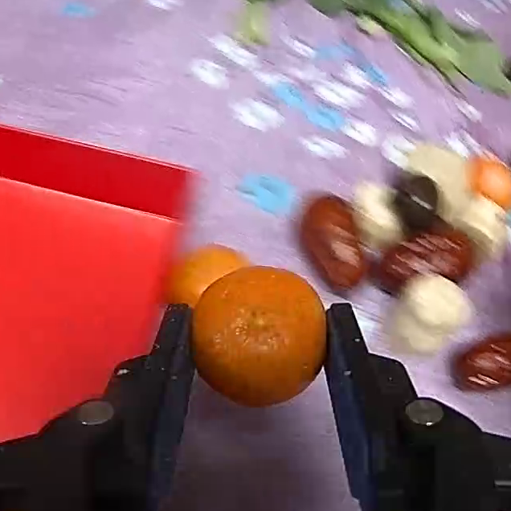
Is the mandarin at x=258, y=336 less than 1 centimeter wide? -> Nope.
As the image shows it, is the mandarin at x=258, y=336 left or right of the purple flowered cloth at x=118, y=98? -> Right.
For the mandarin at x=258, y=336 to reach the purple flowered cloth at x=118, y=98, which depth direction relative to the camera is needed: farther or closer? -> Farther.
Is the mandarin at x=258, y=336 located up or down from the purple flowered cloth at x=118, y=98, as seen in the picture? -> Down.
